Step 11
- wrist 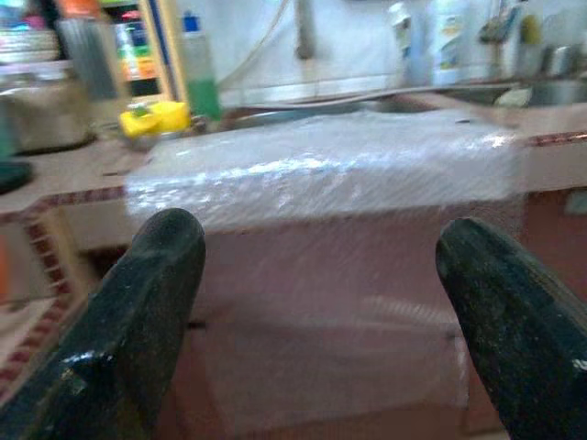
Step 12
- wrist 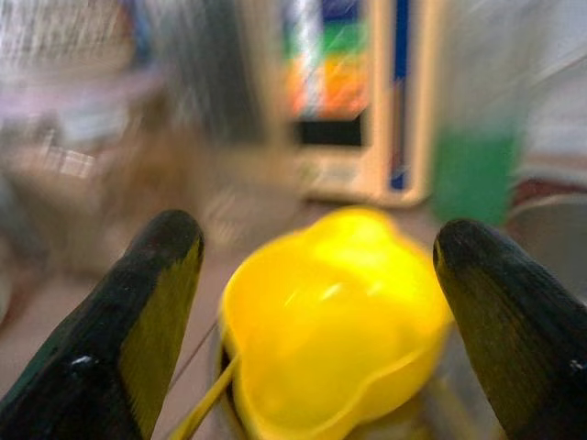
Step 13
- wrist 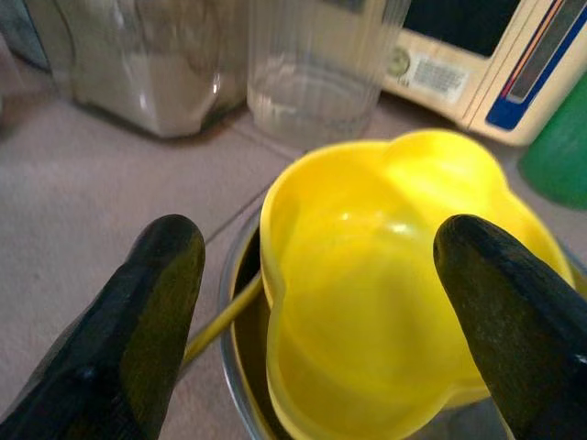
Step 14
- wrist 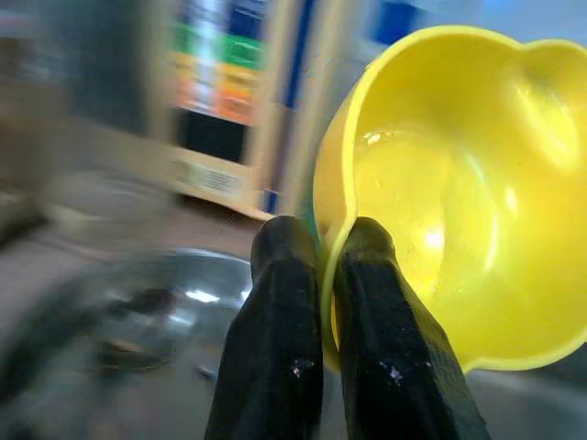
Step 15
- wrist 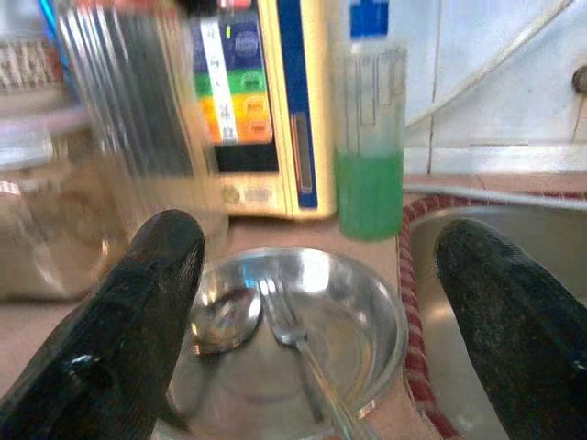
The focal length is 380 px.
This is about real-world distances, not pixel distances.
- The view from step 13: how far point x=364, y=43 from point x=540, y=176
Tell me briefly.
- Close to 0.145 m.
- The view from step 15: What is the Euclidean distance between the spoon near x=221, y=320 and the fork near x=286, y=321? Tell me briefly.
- Roughly 0.043 m.
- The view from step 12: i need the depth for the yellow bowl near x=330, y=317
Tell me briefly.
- Estimated at 0.211 m.
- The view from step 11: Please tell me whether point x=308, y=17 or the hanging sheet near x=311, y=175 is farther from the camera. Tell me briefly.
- I think point x=308, y=17.
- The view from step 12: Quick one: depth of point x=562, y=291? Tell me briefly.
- The camera is 0.066 m from point x=562, y=291.
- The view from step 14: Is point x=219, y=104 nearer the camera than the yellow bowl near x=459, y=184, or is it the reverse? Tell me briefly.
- The yellow bowl near x=459, y=184, by the look of it.
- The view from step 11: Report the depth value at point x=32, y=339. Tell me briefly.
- 0.381 m.
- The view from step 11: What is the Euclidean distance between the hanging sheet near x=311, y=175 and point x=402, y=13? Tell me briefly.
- Roughly 0.585 m.
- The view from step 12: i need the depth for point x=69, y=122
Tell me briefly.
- I'd estimate 0.219 m.
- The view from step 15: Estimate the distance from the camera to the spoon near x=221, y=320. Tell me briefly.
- Maybe 0.243 m.
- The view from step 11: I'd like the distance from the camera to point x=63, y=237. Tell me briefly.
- Close to 0.444 m.
